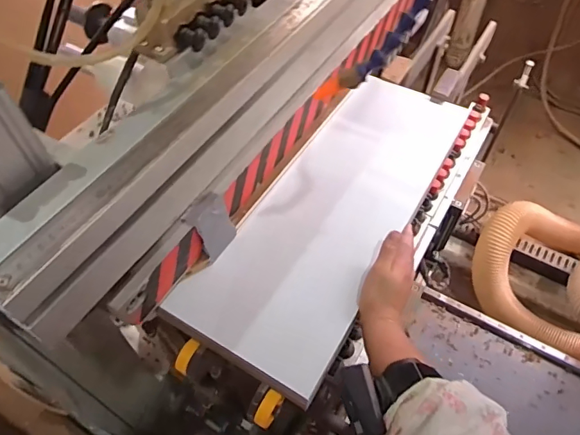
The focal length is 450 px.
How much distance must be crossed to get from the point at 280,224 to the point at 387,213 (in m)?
0.148

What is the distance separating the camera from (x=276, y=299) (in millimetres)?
541

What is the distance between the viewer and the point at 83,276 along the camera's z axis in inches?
15.09

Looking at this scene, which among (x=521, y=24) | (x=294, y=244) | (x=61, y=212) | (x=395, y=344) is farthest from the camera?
(x=521, y=24)

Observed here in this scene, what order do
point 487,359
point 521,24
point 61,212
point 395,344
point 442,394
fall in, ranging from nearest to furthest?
point 61,212 < point 442,394 < point 395,344 < point 487,359 < point 521,24

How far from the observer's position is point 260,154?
0.584 meters

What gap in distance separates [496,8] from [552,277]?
4.093 ft

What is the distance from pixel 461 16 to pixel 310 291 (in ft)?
6.427

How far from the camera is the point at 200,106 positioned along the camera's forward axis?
441 mm

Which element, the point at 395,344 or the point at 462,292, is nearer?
the point at 395,344

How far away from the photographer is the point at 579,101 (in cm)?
205.5

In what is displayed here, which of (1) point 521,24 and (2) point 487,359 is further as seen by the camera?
(1) point 521,24

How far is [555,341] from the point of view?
137.6cm

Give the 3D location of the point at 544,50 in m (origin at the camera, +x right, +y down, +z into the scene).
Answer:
(1.107, -0.727, 1.979)

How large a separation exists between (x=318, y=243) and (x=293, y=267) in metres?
0.050

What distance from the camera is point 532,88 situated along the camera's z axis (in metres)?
2.070

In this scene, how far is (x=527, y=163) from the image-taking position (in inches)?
79.87

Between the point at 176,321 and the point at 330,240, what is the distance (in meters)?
0.219

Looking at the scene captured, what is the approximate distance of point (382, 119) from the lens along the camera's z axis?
2.353 feet

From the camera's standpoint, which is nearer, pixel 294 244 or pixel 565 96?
pixel 294 244

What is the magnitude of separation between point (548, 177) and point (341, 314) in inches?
72.42

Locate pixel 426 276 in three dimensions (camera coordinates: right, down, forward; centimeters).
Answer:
(33.0, 14.1, 109.4)

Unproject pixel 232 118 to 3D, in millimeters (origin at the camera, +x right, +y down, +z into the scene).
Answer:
(-61, -105, 481)
